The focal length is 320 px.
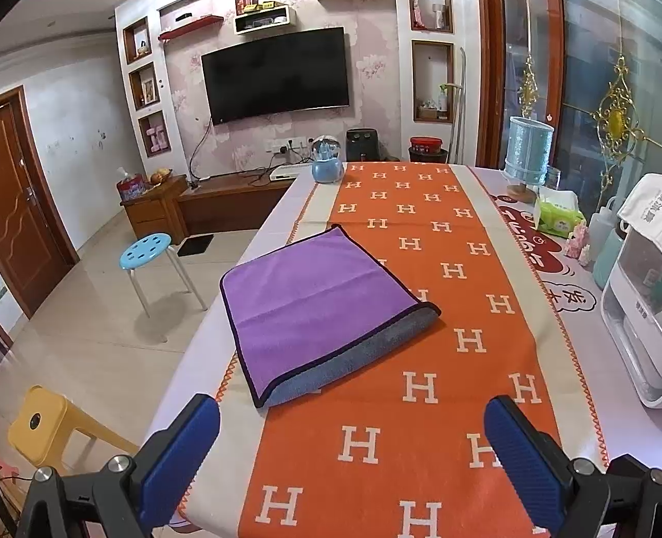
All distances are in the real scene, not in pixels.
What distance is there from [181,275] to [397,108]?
186.2cm

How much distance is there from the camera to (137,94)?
2.101 metres

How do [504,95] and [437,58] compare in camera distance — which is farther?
[437,58]

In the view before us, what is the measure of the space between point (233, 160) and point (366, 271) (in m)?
2.346

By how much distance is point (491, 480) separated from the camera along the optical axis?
255 mm

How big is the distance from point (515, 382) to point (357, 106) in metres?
2.279

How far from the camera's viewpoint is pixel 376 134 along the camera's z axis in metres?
2.098

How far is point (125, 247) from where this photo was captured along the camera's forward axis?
2.590m

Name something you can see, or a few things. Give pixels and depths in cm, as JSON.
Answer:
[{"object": "blue jar", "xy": [327, 165], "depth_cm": 97.3}, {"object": "orange H-patterned runner", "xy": [416, 422], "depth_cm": 33.3}, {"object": "blue lamp", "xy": [529, 150], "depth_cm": 72.1}, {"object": "purple towel", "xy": [314, 304], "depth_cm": 52.0}, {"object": "tissue pack", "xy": [559, 214], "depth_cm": 62.9}]

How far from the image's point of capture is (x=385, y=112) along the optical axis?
2146mm

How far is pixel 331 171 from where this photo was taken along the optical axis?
3.218ft

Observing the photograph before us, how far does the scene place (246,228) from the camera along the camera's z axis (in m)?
2.463

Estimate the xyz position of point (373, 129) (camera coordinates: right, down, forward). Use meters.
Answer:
(0.295, -1.027, 2.134)

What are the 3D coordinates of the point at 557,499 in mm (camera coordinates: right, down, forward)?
(57, 56, 47)

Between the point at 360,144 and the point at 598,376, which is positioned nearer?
the point at 598,376

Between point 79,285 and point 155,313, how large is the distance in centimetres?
127.2

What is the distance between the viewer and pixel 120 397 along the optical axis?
124.9cm

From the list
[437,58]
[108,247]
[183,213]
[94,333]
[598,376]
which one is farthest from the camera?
[108,247]
